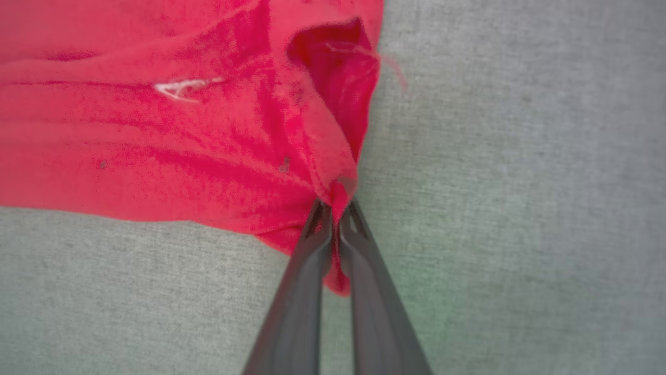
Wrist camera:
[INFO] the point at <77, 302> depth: 0.115 metres
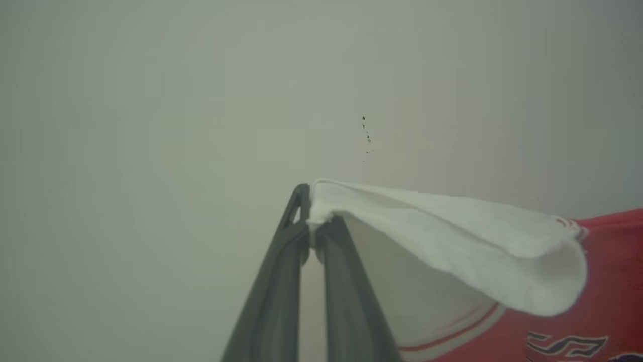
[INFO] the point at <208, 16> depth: 0.335 metres
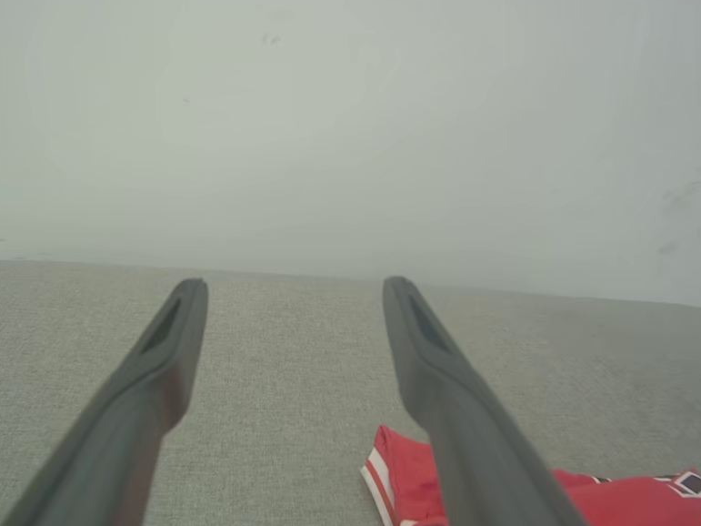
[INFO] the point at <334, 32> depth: 0.590 metres
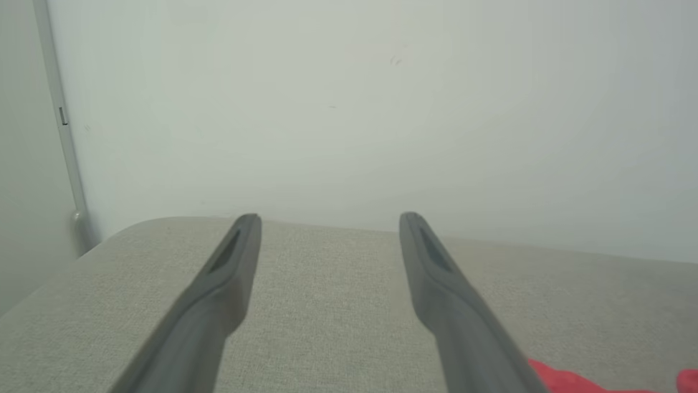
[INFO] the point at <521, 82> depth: 0.647 metres
